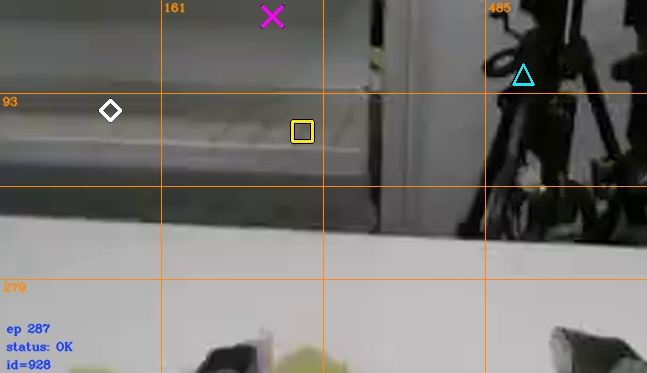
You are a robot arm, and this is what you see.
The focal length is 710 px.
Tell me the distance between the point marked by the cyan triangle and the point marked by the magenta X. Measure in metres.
0.52
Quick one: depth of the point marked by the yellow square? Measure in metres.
1.12
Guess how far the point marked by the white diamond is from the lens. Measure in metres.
1.23
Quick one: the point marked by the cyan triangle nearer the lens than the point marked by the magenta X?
Yes
